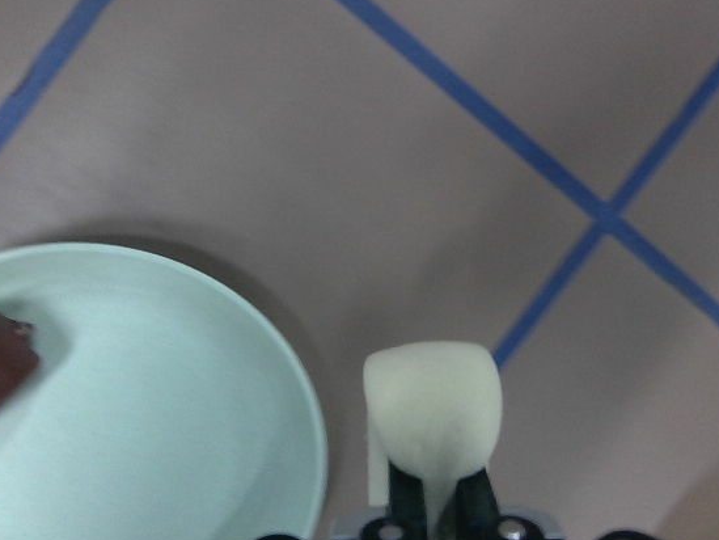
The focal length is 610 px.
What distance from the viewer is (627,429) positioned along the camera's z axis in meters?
0.314

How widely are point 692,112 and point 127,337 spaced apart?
0.287 metres

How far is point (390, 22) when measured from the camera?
26.7 centimetres

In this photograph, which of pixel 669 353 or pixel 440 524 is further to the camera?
pixel 669 353

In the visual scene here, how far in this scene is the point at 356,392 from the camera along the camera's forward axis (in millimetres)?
294

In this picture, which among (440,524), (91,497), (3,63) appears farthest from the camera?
(91,497)

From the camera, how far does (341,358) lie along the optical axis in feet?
0.951

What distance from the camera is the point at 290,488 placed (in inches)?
11.16

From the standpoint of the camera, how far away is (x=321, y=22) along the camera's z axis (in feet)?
0.866

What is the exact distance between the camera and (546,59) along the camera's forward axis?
0.277 meters

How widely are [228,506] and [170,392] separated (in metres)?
0.063

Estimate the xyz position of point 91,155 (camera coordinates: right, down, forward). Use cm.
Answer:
(-11.4, -4.9, 26.3)

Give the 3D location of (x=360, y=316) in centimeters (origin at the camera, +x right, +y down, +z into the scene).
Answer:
(0.1, 2.2, 28.8)

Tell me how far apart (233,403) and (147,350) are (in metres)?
0.045

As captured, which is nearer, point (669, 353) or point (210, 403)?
point (210, 403)

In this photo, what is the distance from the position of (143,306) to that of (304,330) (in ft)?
0.235

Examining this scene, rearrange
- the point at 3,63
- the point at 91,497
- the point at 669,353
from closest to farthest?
the point at 3,63
the point at 91,497
the point at 669,353

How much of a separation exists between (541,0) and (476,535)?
24.1 cm

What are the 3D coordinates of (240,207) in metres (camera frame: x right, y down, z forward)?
(-0.053, -0.028, 0.273)

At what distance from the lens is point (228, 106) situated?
0.871 ft

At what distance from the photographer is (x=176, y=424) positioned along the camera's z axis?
0.283m

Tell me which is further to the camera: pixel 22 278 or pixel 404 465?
pixel 22 278

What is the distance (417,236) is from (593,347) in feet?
0.359
